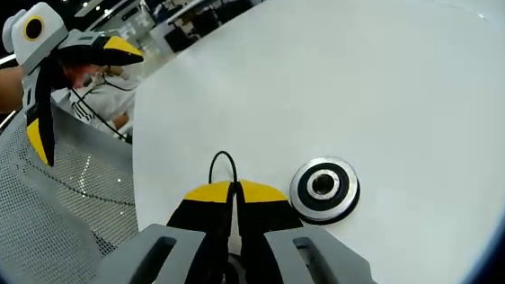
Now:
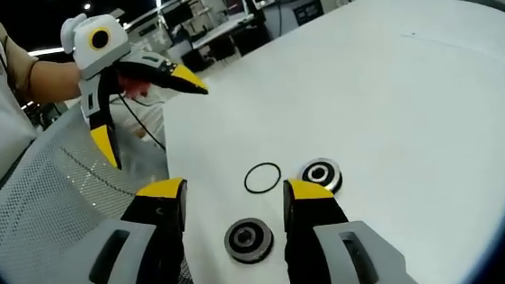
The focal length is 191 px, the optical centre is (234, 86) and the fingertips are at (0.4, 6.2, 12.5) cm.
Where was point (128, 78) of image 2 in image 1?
[71, 66]
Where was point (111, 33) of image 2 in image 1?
[44, 20]
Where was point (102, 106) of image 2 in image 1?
[42, 99]
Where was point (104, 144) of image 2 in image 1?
[36, 140]
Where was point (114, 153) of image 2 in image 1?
[45, 148]
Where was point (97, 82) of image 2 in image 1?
[36, 75]
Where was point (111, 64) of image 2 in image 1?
[50, 53]
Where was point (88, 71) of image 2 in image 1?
[28, 65]
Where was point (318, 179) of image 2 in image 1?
[324, 194]
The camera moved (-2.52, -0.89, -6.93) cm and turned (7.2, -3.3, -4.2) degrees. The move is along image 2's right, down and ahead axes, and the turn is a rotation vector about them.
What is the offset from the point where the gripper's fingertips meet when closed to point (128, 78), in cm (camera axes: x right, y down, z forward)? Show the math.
In image 1: (71, 66)
Lens distortion: too large to triangulate
Depth by eye ≈ 23.6 cm
Right of the camera ≈ -14.9 cm
Down from the camera ≈ -1.0 cm
Offset = (right, down, depth) - fingertips = (-14.9, -1.0, 23.6) - (0.4, 6.2, 12.5) = (-15.3, -7.2, 11.1) cm
Would closing now pinch that exact spot? no
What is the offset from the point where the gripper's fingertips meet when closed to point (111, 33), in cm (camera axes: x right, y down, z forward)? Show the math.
In image 1: (44, 20)
Lens distortion: too large to triangulate
Depth by eye ≈ 19.2 cm
Right of the camera ≈ -15.1 cm
Down from the camera ≈ -6.4 cm
Offset = (right, down, depth) - fingertips = (-15.1, -6.4, 19.2) - (0.4, 6.2, 12.5) = (-15.5, -12.6, 6.7) cm
Would closing now pinch that exact spot? no
